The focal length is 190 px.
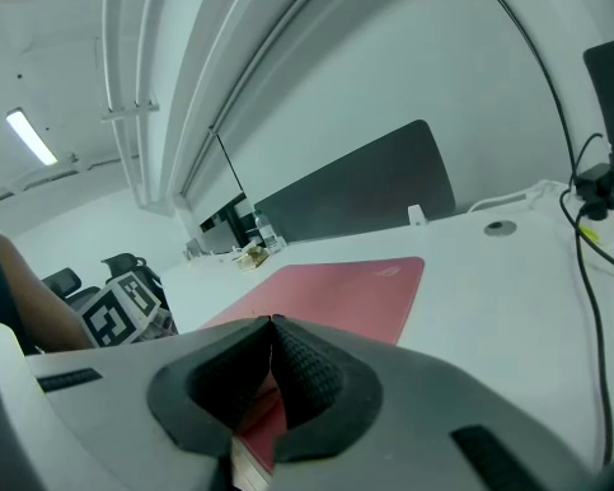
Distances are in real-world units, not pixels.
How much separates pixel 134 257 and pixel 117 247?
2.211 m

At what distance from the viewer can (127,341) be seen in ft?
0.427

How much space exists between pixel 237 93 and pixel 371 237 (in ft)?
3.916

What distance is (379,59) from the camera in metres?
0.502

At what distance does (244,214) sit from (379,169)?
1.912 m

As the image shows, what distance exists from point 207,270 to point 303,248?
77.2 cm

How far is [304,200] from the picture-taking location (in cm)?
70.7

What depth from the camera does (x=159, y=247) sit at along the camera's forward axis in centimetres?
283.5

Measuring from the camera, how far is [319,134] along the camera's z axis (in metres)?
0.818

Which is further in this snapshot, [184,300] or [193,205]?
[193,205]

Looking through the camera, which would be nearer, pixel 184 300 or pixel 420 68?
pixel 420 68

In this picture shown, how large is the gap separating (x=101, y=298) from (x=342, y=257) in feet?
1.681

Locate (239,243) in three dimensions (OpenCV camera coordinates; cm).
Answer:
(-46.8, -0.7, 129.1)

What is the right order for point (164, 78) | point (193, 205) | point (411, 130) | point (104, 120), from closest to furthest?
point (411, 130)
point (104, 120)
point (164, 78)
point (193, 205)

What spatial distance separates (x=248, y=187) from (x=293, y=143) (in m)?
0.596

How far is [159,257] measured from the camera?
9.285ft

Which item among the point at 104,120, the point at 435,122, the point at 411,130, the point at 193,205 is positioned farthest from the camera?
the point at 193,205

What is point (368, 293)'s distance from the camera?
349mm

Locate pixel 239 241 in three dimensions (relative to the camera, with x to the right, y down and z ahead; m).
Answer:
(-0.467, -0.025, 1.287)

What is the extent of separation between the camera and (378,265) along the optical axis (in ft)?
1.376

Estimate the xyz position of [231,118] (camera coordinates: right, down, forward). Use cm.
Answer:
(-51.3, -89.9, 111.5)

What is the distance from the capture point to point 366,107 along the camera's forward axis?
63.6cm

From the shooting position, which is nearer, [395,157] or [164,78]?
[395,157]
